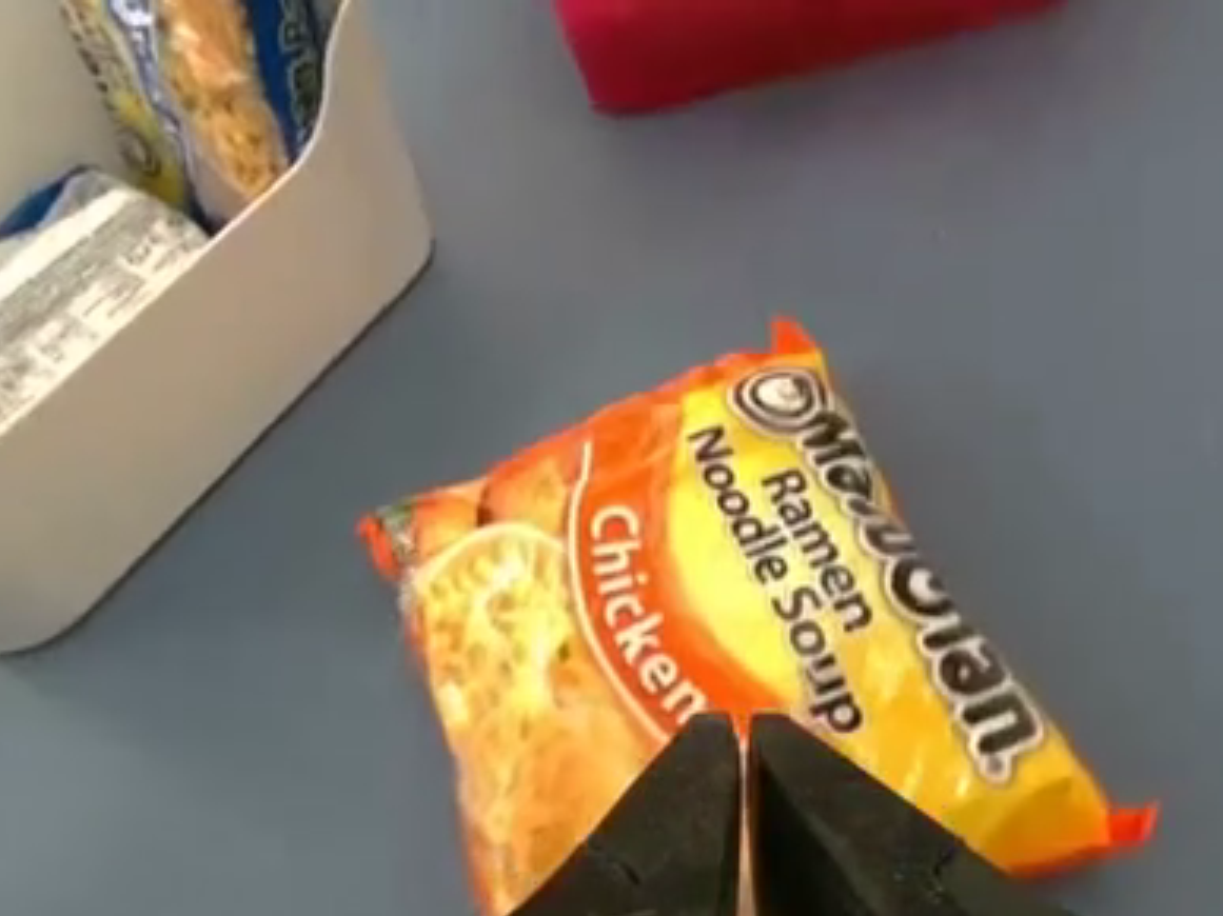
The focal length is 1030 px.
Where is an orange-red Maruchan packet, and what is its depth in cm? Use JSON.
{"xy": [671, 573], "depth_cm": 18.7}
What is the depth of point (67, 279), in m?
0.285
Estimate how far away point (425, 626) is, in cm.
19.9
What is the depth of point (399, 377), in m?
0.290
